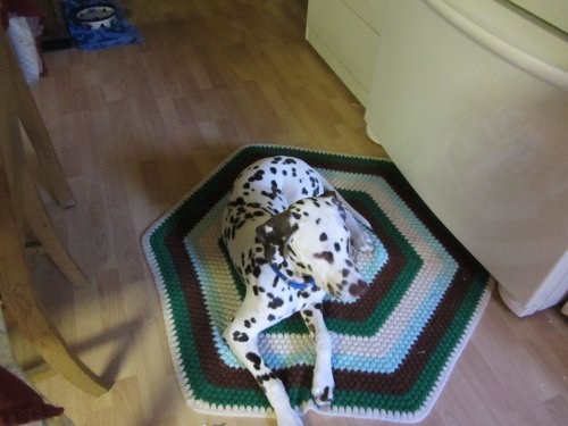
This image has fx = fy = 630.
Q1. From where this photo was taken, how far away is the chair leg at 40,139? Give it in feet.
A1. 5.3 feet

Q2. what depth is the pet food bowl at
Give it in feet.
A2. 9.0 feet

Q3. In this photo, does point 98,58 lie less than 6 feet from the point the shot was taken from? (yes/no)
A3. no

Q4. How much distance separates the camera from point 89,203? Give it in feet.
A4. 6.2 feet

